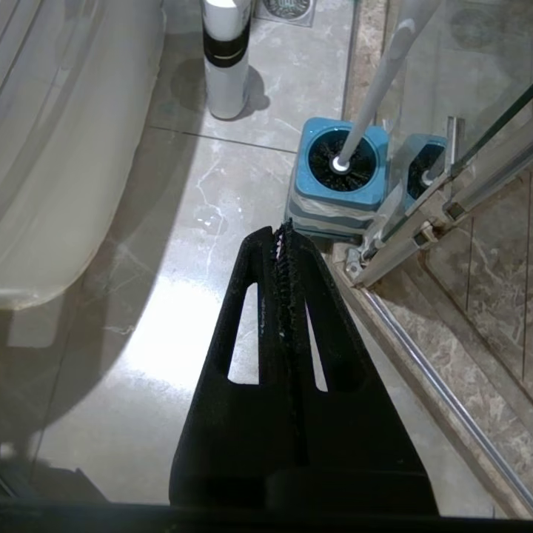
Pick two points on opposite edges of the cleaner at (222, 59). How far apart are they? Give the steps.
Real size ≈ 5.3 cm
Opposite edges: (205, 59), (247, 59)
Size in pixels = 247 − 205 = 42 px
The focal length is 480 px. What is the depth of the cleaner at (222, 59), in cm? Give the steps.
Distance from the camera = focal length × real size ÷ size in pixels = 480 × 5.3 ÷ 42 = 60.6 cm
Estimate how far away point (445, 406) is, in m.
0.57
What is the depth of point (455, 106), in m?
0.37
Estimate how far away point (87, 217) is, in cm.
61.4
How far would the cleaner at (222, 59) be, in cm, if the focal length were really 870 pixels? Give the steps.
Distance from the camera = focal length × real size ÷ size in pixels = 870 × 5.3 ÷ 42 = 109.8 cm
